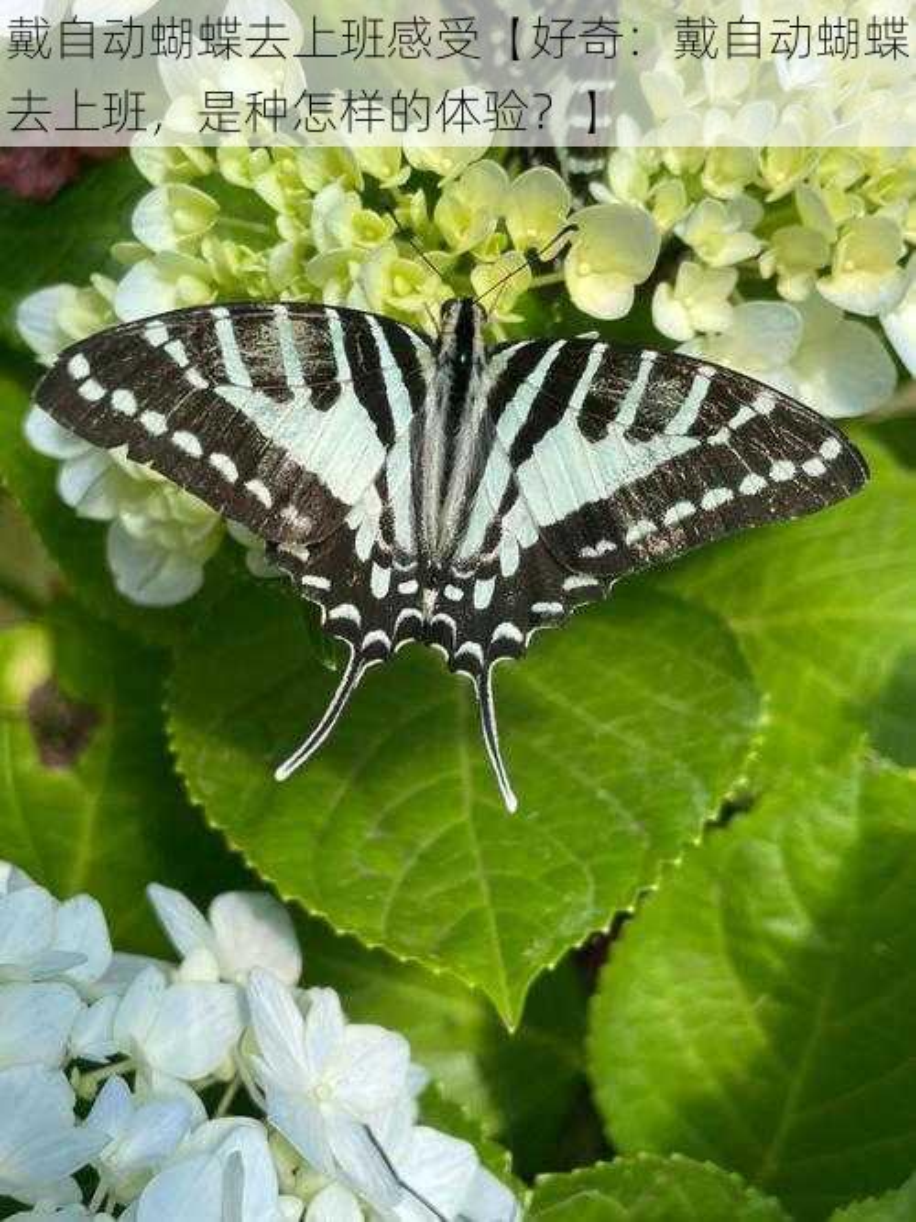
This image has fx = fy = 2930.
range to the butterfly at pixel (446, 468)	30.3 centimeters
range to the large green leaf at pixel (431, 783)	31.7 centimeters
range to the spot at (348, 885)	30.8 centimeters
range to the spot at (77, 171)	35.8 centimeters
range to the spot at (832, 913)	31.0 centimeters
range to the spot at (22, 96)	35.3 centimeters
